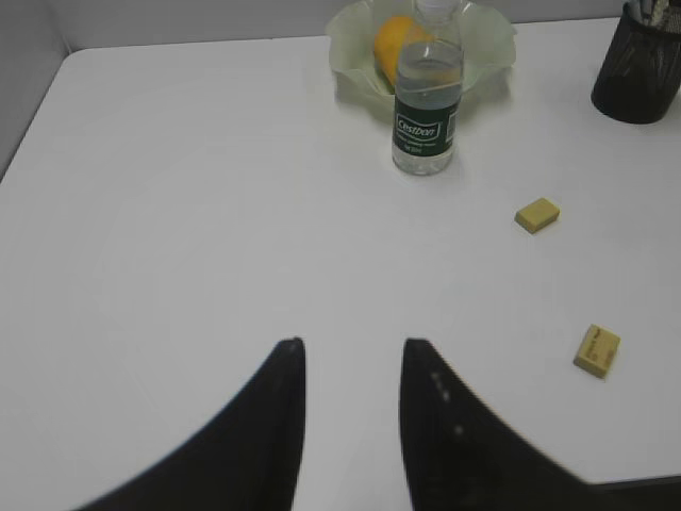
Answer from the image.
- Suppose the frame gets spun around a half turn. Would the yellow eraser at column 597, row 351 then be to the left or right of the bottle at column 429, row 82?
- left
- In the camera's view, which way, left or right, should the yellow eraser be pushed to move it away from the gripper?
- right
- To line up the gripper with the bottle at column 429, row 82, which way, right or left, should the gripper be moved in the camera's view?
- right
